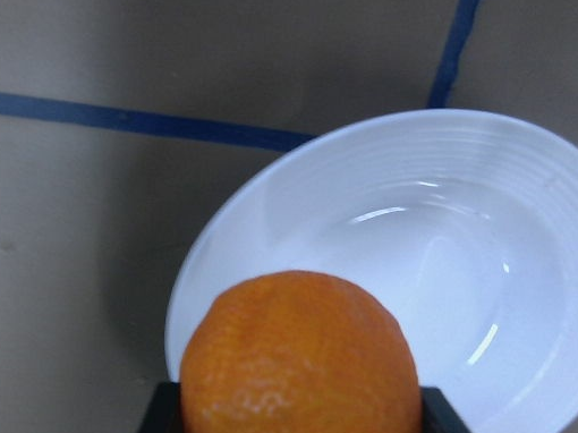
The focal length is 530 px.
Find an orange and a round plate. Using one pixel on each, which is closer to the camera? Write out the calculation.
Orange: pixel (300, 393), depth ~ 13.2 cm
Round plate: pixel (457, 213), depth ~ 25.3 cm
Comparison: 13.2 < 25.3
Closer: orange
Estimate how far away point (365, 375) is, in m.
0.136
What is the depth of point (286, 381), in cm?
13.3
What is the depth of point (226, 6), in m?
0.227
